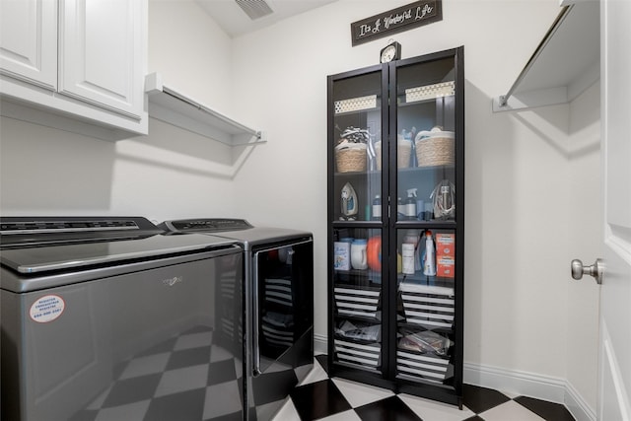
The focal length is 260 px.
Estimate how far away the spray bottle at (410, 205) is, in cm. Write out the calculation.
Opposite edges: (410, 188), (410, 219)
True span ≈ 19.3 cm
Span in pixels = 219 − 188 = 31 px
Distance = focal length × true span / span in pixels = 260 × 19.3 / 31 = 161.9 cm
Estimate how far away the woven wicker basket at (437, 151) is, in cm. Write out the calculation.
Opposite edges: (415, 151), (454, 151)
True span ≈ 22.4 cm
Span in pixels = 454 − 415 = 39 px
Distance = focal length × true span / span in pixels = 260 × 22.4 / 39 = 149.3 cm
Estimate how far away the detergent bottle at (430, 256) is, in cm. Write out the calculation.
Opposite edges: (428, 230), (429, 276)
True span ≈ 27.5 cm
Span in pixels = √((429 − 428)² + (276 − 230)²) = 46 px
Distance = focal length × true span / span in pixels = 260 × 27.5 / 46 = 155.4 cm
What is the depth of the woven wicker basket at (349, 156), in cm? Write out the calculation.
Opposite edges: (335, 157), (367, 157)
True span ≈ 21.2 cm
Span in pixels = 367 − 335 = 32 px
Distance = focal length × true span / span in pixels = 260 × 21.2 / 32 = 172.2 cm
